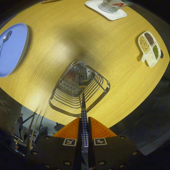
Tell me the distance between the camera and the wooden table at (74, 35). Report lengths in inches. 6.4 in
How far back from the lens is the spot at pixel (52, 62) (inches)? 7.3 in
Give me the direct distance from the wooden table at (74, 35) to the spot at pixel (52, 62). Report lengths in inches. 4.0 in
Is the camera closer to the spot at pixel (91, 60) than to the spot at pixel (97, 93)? Yes
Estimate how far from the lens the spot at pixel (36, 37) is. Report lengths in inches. 5.6 in
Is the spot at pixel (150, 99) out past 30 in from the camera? No
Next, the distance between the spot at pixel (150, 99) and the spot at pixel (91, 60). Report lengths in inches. 25.3 in
